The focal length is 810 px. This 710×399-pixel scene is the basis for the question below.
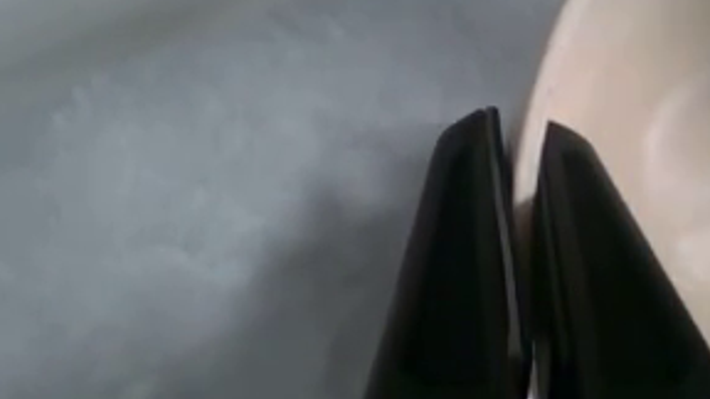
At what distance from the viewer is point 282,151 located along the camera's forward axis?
0.679 meters

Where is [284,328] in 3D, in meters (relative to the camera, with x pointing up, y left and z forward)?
(-0.107, 0.056, 0.683)

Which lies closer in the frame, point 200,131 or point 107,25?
point 107,25

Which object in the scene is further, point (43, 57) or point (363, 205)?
point (363, 205)

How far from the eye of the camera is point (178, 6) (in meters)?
0.514

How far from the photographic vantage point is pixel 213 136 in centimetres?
67.5

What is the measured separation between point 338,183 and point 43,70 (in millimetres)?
245

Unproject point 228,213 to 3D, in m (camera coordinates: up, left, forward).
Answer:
(-0.010, 0.102, 0.678)

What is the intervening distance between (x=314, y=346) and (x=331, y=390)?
0.041 meters

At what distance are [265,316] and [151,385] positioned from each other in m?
0.104

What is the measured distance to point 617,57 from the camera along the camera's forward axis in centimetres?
13.5

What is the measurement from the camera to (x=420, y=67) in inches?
26.98

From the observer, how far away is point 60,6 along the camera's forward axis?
0.428 m

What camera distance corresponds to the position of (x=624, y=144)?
0.479 ft

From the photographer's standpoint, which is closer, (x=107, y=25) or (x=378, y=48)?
(x=107, y=25)

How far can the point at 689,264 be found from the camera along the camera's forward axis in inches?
6.02

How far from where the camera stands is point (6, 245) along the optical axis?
2.184 ft

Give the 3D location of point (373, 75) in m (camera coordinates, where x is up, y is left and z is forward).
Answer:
(0.106, -0.017, 0.683)

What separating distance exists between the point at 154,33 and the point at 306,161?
0.178m

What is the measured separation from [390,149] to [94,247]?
0.250 meters

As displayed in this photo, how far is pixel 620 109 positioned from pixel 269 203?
550 mm
